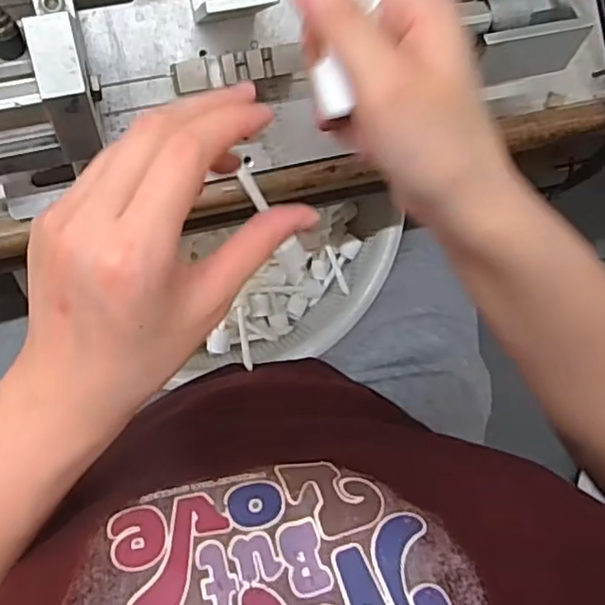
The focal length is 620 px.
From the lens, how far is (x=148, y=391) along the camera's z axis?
0.766ft

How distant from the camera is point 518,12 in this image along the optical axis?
1.081 ft

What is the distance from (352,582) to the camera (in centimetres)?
23.0

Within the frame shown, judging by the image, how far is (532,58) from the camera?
342 millimetres

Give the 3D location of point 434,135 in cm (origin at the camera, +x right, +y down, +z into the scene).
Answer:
(4.5, -6.0, 21.8)

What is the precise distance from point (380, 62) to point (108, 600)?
19.9cm

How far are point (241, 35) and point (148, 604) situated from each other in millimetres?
275

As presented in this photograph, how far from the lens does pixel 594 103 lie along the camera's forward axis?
1.363 feet

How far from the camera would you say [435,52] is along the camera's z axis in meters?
0.215

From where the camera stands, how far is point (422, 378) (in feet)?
1.766

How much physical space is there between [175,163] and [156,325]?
0.056 meters

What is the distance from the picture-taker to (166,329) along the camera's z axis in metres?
0.218

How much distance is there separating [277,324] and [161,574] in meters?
0.395

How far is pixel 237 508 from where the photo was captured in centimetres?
24.9

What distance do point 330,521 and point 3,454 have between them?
0.406ft

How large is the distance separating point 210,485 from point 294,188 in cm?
19.1

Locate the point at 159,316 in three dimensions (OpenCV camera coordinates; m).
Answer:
(-0.050, 0.003, 0.211)

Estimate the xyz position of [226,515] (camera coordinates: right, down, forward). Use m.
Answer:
(-0.031, 0.077, 0.246)
